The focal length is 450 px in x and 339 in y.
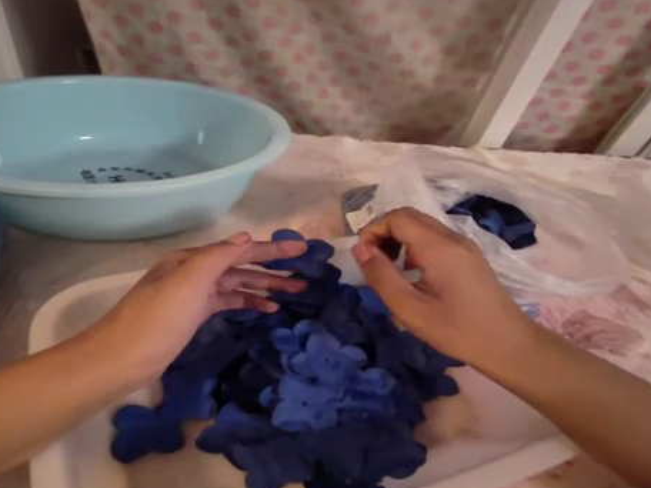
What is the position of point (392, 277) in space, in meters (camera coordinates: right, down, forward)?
(0.034, 0.023, 0.238)

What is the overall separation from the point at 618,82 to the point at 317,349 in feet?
3.103

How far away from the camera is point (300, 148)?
672mm

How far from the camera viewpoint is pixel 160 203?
0.354m

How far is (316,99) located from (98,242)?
0.563m

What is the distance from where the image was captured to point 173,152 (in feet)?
1.944

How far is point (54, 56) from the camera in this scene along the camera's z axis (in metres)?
0.693

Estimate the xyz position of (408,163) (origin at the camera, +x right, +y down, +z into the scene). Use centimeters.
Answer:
(6.1, -8.1, 34.1)

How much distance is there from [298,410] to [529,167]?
2.139ft

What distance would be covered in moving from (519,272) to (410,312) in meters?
0.160

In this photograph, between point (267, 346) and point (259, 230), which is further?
point (259, 230)

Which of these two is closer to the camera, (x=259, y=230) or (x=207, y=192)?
(x=207, y=192)

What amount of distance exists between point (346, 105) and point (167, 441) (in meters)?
0.781

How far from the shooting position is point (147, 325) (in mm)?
186

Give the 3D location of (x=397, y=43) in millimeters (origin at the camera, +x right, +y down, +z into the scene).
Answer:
(116, -436, 725)

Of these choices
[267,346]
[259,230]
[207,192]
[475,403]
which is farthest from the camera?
[259,230]

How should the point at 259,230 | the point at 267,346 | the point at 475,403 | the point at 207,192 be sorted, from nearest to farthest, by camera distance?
the point at 267,346 → the point at 475,403 → the point at 207,192 → the point at 259,230

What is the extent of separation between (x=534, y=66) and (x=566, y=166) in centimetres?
21.1

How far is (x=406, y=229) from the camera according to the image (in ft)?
0.802

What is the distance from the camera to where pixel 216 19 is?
2.160ft

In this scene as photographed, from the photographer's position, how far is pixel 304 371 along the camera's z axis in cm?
27.0

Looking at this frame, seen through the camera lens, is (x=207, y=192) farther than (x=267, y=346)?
Yes

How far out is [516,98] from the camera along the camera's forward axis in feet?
2.375
